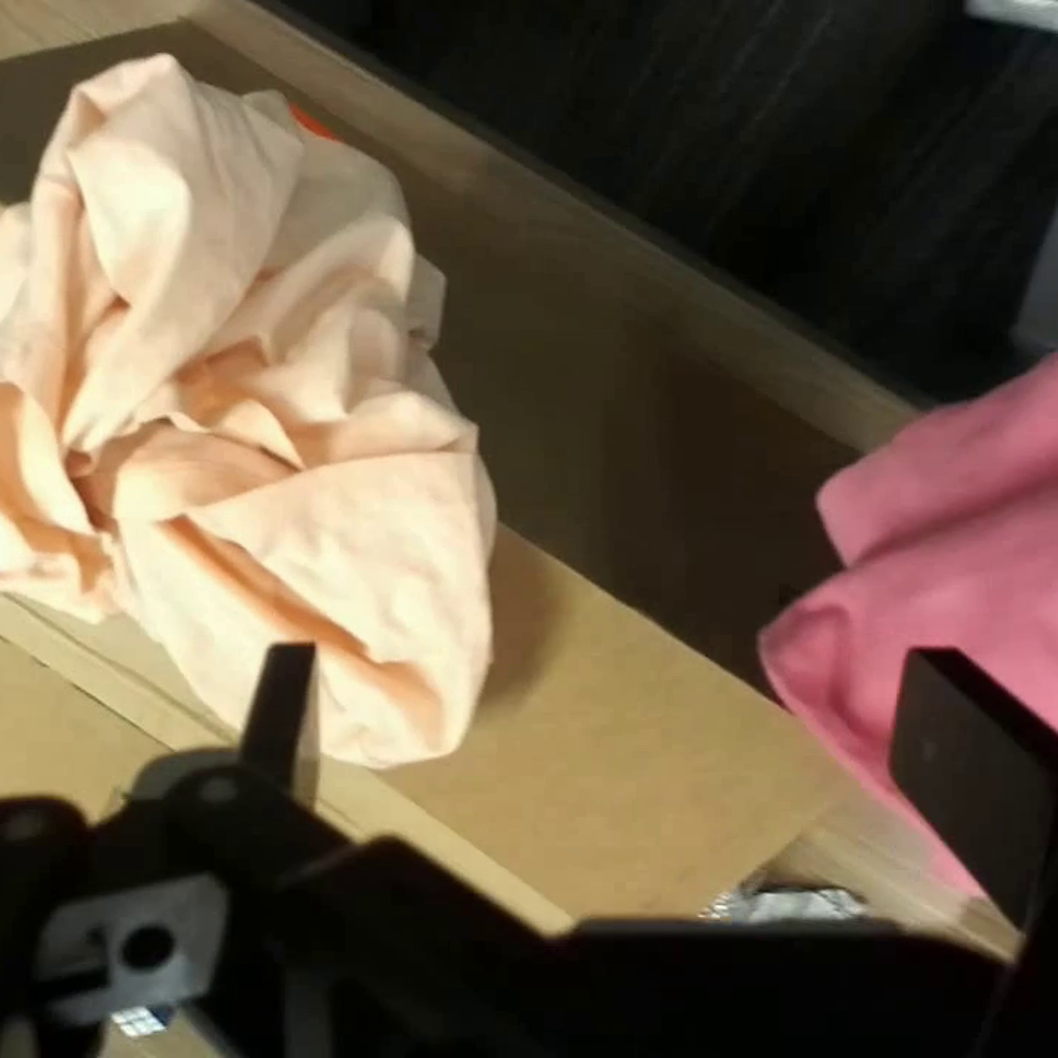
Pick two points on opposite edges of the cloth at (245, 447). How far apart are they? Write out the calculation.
Physical span ≈ 19.2 cm
Opposite edges: (151, 635), (386, 170)
Span in pixels = √((386 − 151)² + (635 − 170)²) = 521 px
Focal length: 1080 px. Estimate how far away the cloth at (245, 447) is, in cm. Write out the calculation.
Depth = focal length × physical span / span in pixels = 1080 × 19.2 / 521 = 39.8 cm
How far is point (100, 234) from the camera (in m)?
0.329
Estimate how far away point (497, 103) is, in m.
1.279
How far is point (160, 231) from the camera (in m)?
0.323
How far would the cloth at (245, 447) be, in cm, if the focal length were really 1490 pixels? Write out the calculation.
Depth = focal length × physical span / span in pixels = 1490 × 19.2 / 521 = 54.9 cm
